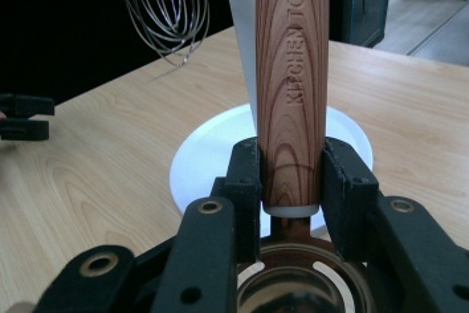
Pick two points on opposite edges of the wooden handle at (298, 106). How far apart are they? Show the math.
True span ≈ 2.2 cm
Opposite edges: (257, 106), (325, 106)
Span in the image = 325 - 257 = 68 px
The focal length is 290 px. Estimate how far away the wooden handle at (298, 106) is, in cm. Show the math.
Depth = focal length · true span / span in the image = 290 · 2.2 / 68 = 9.4 cm
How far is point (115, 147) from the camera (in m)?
0.360
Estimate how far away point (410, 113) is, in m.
0.345
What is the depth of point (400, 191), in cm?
26.0
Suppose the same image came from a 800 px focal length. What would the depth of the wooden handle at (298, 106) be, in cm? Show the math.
Depth = focal length · true span / span in the image = 800 · 2.2 / 68 = 25.9 cm
